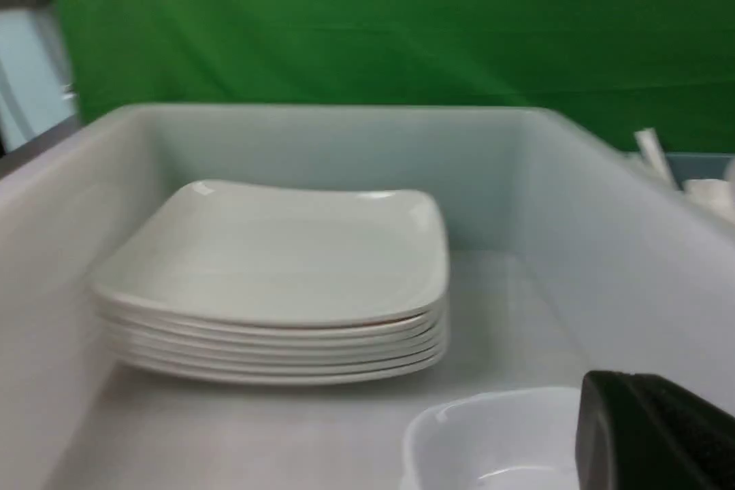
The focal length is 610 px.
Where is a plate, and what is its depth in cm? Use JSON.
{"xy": [248, 254], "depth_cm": 53.0}
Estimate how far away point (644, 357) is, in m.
0.379
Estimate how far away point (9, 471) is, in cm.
32.4
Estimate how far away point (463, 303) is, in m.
0.544
